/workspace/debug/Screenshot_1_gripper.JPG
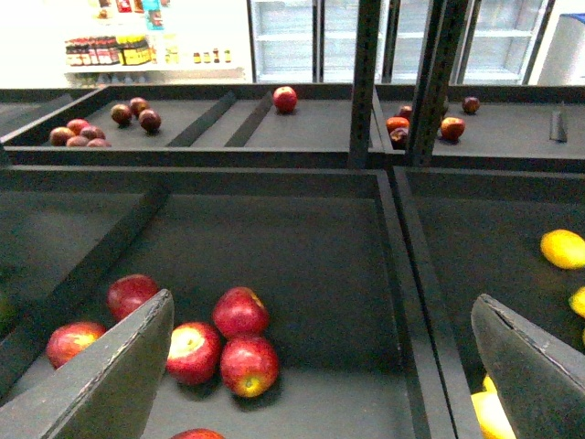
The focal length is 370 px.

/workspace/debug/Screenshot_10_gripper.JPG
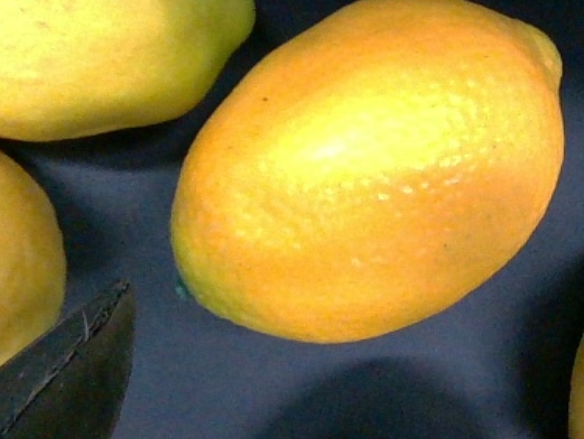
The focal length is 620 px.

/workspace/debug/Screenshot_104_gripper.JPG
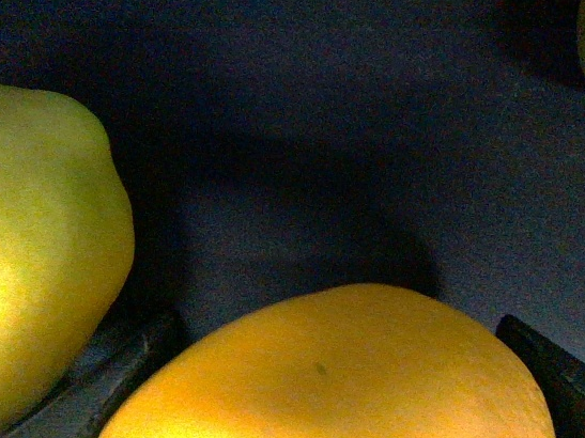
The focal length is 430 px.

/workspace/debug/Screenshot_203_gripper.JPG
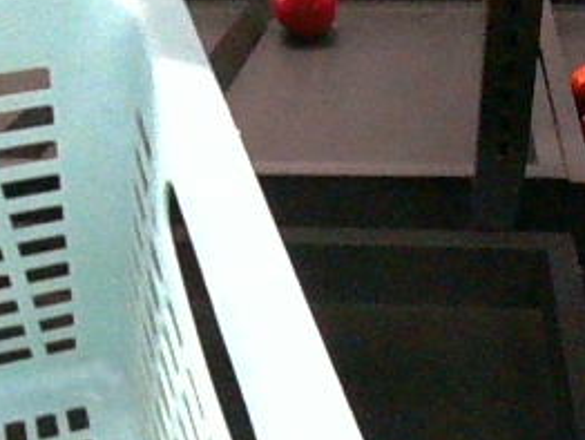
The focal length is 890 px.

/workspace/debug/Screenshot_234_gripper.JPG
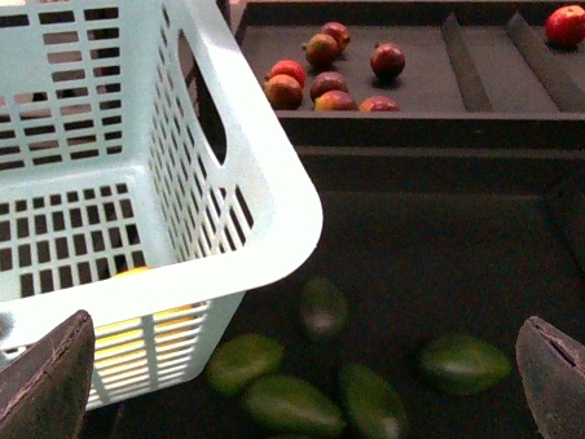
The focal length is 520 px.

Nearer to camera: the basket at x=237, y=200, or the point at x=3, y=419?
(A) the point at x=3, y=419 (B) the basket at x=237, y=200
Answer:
A
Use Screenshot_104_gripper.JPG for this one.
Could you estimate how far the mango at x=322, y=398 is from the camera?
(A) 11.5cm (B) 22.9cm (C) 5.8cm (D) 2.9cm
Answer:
C
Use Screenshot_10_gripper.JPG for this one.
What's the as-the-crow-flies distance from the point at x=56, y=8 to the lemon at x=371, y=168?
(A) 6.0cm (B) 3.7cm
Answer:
A
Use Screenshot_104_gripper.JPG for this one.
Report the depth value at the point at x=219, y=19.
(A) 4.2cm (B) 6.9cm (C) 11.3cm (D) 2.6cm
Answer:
C
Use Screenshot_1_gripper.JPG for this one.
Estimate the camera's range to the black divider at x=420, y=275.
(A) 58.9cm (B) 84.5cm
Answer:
A
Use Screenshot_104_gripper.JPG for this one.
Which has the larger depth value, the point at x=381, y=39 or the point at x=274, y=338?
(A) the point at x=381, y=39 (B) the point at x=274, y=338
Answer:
A
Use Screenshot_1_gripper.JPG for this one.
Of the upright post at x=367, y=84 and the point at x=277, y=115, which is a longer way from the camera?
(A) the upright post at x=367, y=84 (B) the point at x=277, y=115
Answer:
B
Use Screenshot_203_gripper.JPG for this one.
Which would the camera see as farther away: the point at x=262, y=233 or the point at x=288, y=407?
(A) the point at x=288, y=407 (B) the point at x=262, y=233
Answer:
B
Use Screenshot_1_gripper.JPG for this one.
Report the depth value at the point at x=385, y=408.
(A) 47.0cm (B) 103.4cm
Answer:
A
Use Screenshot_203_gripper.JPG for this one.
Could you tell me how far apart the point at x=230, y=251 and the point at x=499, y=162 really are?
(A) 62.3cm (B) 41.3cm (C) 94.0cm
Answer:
A
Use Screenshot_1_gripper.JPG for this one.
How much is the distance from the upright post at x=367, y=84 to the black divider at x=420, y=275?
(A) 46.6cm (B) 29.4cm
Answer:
A
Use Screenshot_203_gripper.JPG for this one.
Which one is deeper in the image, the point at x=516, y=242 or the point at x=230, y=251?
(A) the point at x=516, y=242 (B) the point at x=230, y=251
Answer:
A
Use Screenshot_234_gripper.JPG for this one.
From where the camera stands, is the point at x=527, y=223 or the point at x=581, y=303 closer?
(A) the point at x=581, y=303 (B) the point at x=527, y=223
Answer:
A
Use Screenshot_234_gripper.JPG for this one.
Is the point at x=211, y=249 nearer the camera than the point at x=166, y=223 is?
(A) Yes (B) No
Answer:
A
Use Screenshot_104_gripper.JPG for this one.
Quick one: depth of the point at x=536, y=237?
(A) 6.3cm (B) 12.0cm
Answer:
B
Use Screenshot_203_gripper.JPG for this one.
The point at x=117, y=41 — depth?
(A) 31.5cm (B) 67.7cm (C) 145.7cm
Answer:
A
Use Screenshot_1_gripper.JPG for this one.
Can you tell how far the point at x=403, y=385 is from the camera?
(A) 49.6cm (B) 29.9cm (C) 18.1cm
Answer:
A
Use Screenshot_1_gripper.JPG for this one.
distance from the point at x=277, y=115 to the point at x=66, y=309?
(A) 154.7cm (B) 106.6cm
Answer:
B
